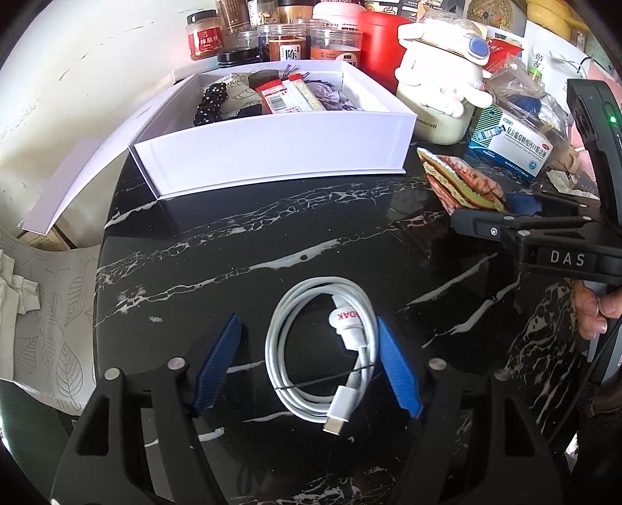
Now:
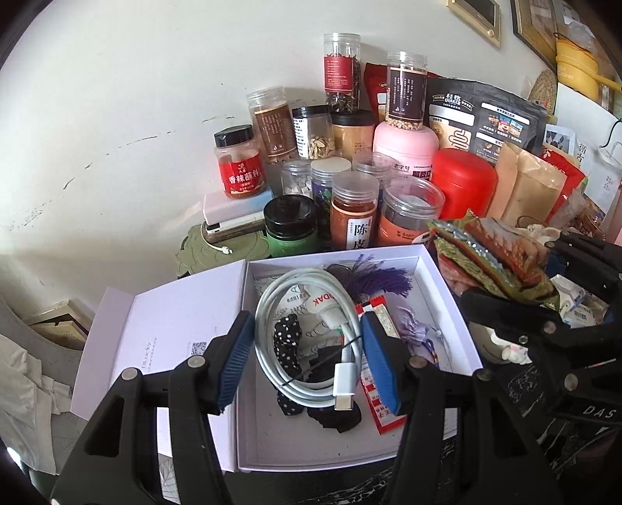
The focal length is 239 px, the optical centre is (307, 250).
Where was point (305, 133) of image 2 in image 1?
[255, 9]
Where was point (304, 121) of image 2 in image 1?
[254, 1]
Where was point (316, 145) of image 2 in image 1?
[263, 15]
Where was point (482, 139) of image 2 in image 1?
[407, 10]
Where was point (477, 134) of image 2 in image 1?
[403, 7]
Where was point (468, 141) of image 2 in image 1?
[395, 13]
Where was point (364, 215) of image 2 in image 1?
[292, 41]
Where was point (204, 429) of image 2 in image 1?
on the gripper
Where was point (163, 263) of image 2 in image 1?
hidden
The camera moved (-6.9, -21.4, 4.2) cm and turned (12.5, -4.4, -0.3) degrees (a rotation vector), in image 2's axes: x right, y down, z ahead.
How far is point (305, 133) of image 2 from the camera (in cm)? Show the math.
Same point in image 1: (255, 9)
Lens distortion: too large to triangulate
Estimated depth ≈ 32.2 cm
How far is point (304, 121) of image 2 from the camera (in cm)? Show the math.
Same point in image 1: (254, 1)
Lens distortion: too large to triangulate
Estimated depth ≈ 31.2 cm
